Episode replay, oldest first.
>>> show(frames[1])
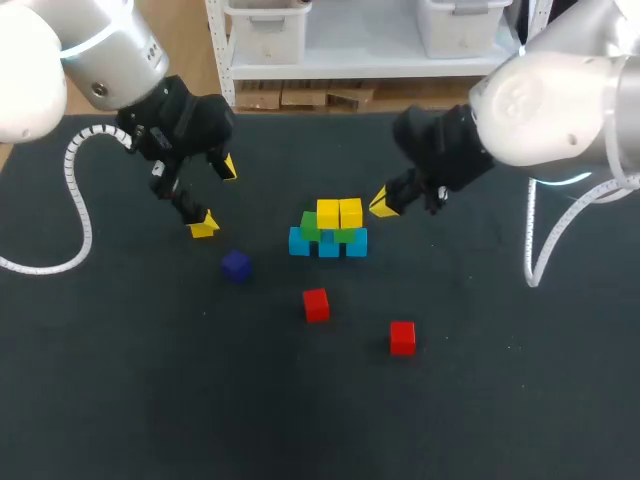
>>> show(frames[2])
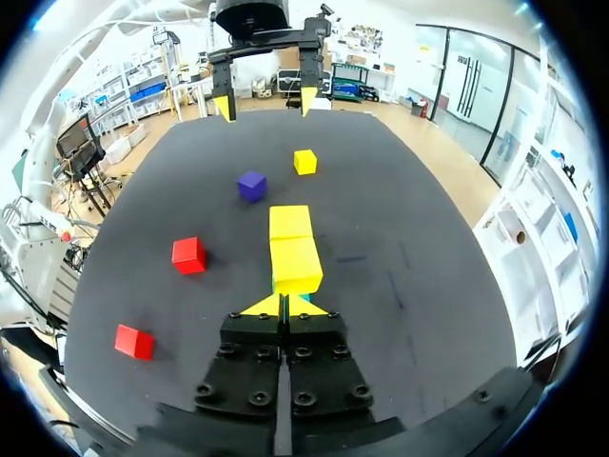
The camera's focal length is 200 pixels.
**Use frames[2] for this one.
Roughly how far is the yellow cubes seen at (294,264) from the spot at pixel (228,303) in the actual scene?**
110 mm

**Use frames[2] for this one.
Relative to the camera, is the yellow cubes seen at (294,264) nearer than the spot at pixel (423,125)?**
yes

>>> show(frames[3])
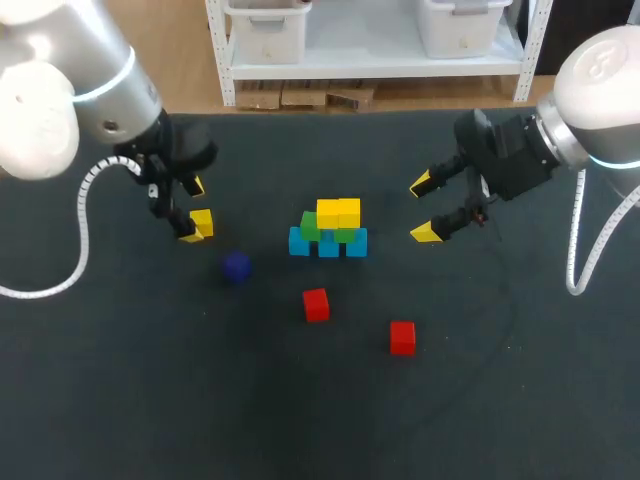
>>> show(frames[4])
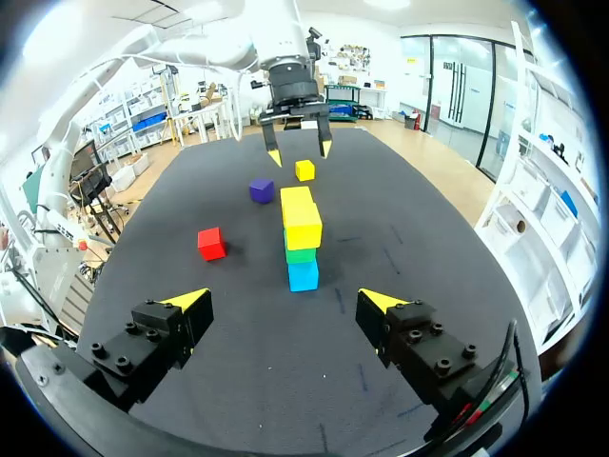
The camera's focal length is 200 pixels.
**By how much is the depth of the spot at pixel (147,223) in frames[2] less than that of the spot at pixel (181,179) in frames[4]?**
184 mm

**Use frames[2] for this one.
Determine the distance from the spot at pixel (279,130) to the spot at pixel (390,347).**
475 mm

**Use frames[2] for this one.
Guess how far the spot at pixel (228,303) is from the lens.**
190 mm

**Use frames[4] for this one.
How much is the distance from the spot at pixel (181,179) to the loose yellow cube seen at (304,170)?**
307 mm

